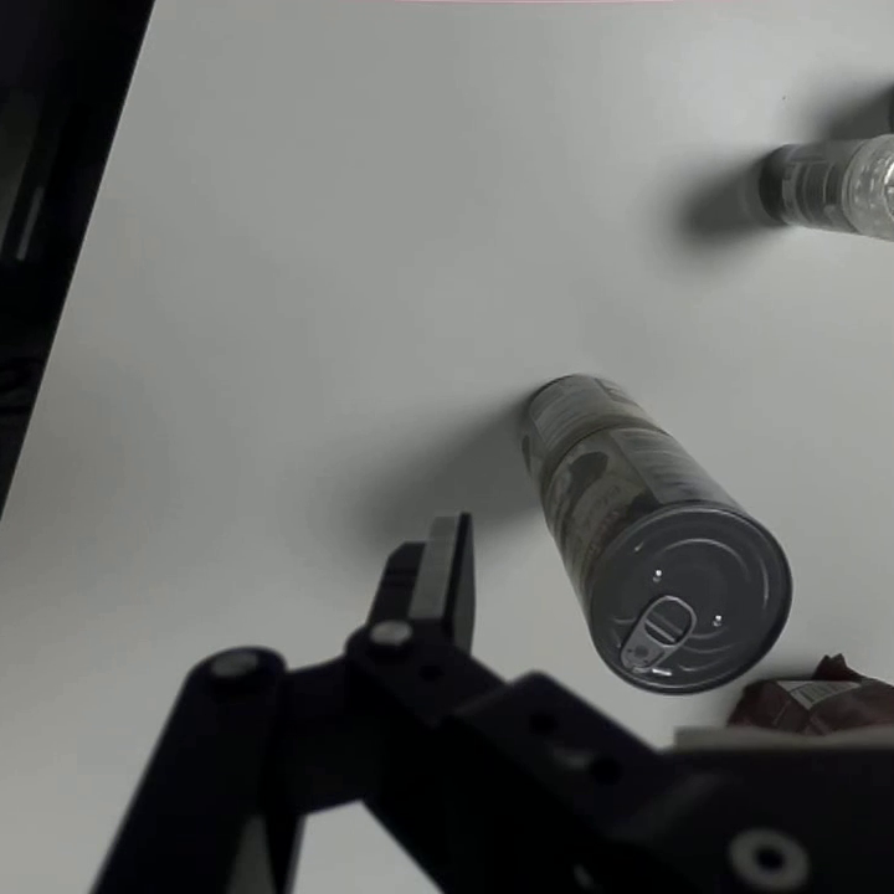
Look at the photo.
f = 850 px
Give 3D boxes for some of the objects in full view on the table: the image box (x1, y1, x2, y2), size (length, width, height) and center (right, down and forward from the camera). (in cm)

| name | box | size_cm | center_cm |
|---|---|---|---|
| tin can | [522, 375, 791, 694] | [7.7, 7.0, 20.9] | [7.9, 2.1, 39.0] |

